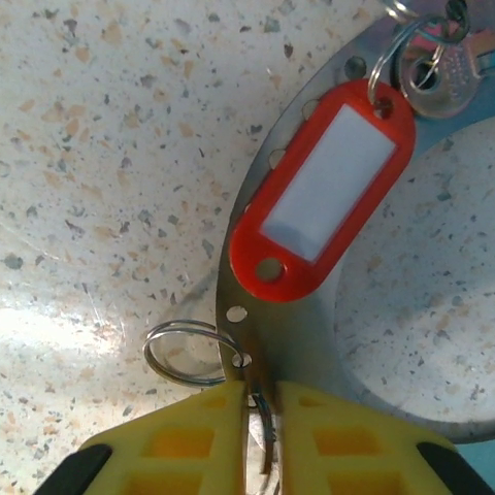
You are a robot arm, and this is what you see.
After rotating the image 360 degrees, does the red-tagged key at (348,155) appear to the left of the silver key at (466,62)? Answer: Yes
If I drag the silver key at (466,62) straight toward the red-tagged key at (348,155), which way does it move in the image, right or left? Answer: Left
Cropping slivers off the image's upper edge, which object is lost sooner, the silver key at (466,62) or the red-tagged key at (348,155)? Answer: The silver key
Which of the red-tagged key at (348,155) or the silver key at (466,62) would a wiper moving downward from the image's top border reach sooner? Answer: The silver key
